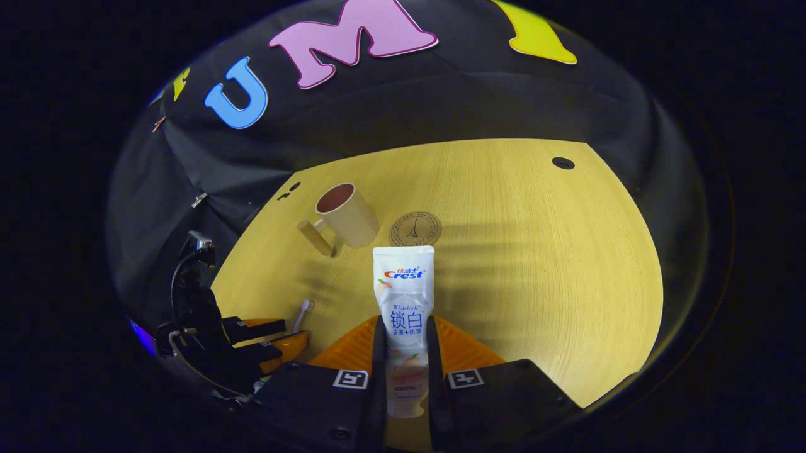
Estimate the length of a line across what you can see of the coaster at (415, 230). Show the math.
True size: about 9.0 cm
Edge pixels: (390, 228), (441, 228)
Size in pixels = 441 - 390 = 51 px
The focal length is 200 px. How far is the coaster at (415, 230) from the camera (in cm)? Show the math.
Distance from the camera = focal length * true size / size in pixels = 200 * 9.0 / 51 = 35.3 cm
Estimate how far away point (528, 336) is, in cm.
16.9
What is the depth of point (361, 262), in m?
0.33
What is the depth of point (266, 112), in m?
0.41
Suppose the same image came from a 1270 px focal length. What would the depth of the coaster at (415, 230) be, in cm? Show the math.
Distance from the camera = focal length * true size / size in pixels = 1270 * 9.0 / 51 = 224.1 cm
